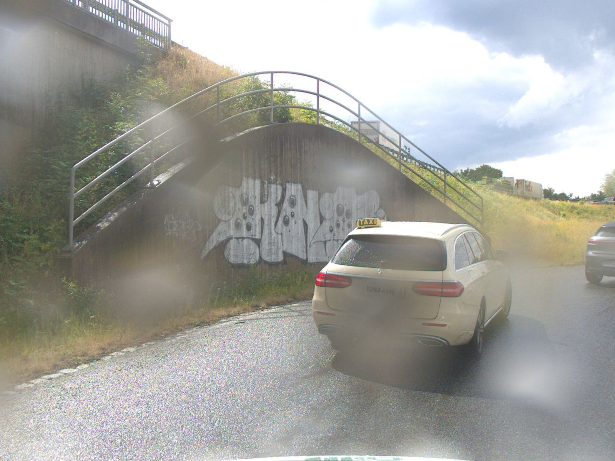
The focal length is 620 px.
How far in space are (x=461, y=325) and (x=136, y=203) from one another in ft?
22.4

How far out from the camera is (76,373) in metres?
6.28

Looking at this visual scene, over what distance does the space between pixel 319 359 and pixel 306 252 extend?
8.79m

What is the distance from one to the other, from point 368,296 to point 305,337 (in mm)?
1819

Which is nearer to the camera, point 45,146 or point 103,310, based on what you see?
point 103,310

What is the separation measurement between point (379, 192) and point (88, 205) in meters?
9.15

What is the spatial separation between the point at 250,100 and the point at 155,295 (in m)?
7.09

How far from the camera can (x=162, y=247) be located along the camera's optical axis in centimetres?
1138

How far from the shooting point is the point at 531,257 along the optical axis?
2332cm

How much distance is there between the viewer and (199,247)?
12.2 meters

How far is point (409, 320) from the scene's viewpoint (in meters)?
6.21

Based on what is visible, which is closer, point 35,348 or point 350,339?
point 350,339

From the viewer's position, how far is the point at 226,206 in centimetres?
1302

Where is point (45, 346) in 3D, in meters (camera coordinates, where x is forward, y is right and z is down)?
(7.50, -3.13, 1.32)

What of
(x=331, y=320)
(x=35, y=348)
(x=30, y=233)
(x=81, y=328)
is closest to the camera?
(x=331, y=320)

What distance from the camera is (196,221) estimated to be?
12.3 m

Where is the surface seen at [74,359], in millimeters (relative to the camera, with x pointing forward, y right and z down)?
(6774, -2519, 1327)

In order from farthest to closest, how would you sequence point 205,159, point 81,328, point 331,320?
point 205,159, point 81,328, point 331,320

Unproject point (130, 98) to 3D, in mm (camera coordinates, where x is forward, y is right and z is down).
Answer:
(15813, -4478, -3192)

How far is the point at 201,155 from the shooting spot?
1268 centimetres

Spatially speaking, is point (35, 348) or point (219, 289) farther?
point (219, 289)

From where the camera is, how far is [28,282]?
953 centimetres

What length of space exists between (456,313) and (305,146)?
986 centimetres
